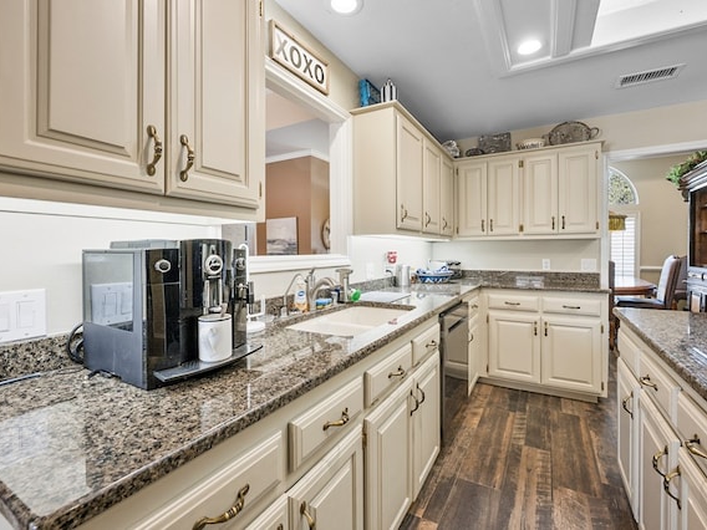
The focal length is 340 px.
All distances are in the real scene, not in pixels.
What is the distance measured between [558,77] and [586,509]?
2667 millimetres

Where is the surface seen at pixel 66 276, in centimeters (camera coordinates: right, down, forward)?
(-81, 3, 101)

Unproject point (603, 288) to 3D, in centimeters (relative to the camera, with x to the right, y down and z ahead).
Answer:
(229, 21, 298)

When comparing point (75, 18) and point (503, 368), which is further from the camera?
point (503, 368)

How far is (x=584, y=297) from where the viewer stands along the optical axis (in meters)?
2.68

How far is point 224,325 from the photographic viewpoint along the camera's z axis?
93 centimetres

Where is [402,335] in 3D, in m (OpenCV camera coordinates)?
(0.22, 0.30, 1.44)

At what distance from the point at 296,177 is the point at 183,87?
10.6 feet

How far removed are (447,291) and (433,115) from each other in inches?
64.6

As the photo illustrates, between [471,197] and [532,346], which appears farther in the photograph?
[471,197]

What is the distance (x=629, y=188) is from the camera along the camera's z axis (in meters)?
6.25

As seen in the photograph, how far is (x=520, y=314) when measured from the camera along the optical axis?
2.90m

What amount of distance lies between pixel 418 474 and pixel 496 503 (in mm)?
423

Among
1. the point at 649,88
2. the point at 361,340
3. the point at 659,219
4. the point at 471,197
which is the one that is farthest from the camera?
the point at 659,219

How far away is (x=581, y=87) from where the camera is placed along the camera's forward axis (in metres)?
2.48

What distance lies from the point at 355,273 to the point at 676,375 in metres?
1.77

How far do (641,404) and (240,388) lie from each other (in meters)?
1.50

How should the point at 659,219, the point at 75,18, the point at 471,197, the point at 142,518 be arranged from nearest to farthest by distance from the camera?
1. the point at 142,518
2. the point at 75,18
3. the point at 471,197
4. the point at 659,219

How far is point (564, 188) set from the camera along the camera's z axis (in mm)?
2922

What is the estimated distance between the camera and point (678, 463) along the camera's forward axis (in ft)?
3.07

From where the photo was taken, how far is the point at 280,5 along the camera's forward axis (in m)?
1.75

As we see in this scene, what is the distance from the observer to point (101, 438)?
0.61m

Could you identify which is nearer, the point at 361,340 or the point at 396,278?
the point at 361,340
